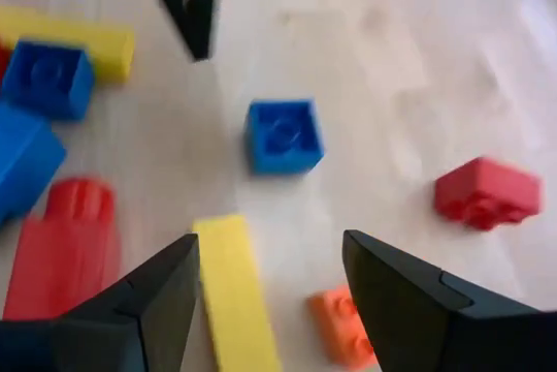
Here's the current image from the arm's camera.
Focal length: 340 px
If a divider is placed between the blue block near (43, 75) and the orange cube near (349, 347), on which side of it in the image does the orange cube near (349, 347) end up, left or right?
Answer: Right
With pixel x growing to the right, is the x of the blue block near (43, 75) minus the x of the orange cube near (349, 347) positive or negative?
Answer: Negative
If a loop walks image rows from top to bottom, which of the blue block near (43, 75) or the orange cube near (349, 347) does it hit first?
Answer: The blue block
